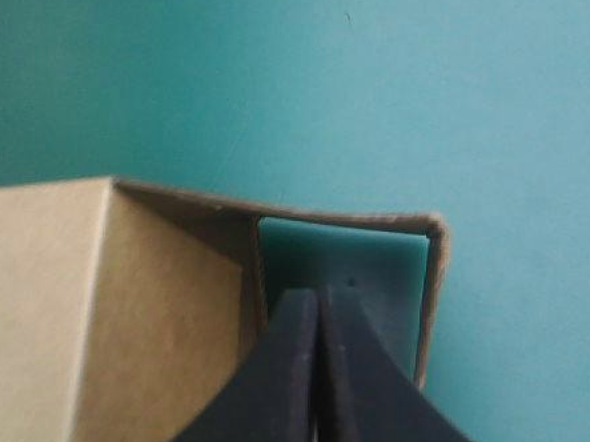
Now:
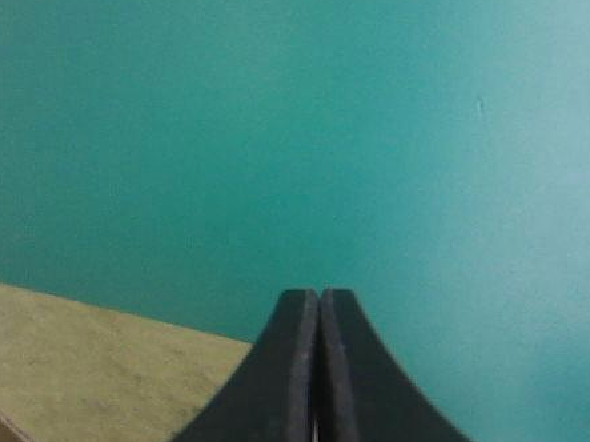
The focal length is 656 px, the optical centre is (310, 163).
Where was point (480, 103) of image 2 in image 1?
[352, 23]
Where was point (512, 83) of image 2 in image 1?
[372, 9]
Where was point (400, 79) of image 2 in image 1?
[294, 10]
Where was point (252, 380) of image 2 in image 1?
on the gripper
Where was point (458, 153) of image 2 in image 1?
[342, 58]
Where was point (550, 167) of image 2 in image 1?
[403, 61]
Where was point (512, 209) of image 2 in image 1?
[381, 90]
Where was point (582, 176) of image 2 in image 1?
[423, 64]
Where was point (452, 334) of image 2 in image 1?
[351, 175]
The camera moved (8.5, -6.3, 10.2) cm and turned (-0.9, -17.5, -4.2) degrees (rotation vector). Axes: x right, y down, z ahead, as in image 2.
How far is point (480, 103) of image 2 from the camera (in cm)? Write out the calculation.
In image 1: (352, 23)
Lens distortion: small
Corrected for the turn = (352, 23) rotated by (0.9, 17.5, 4.2) degrees = (576, 13)
Shift in x = 576 - 480 = 96 px
Pixels from centre = 576 - 310 = 266 px
Depth = (focal length × move right - pixels from centre × move ahead) / shift = (656 × 8.5 - 266 × 10.2) / 96 = (5576 - 2713.2) / 96 = 2862.8 / 96 = 29.8 cm
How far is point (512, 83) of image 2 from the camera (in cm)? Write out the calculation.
In image 1: (372, 9)
Lens distortion: small
Corrected for the turn = (372, 9) rotated by (0.9, 17.5, 4.2) degrees = (601, -2)
Shift in x = 601 - 512 = 89 px
Pixels from centre = 601 - 310 = 291 px
Depth = (focal length × move right - pixels from centre × move ahead) / shift = (656 × 8.5 - 291 × 10.2) / 89 = (5576 - 2968.2) / 89 = 2607.8 / 89 = 29.3 cm
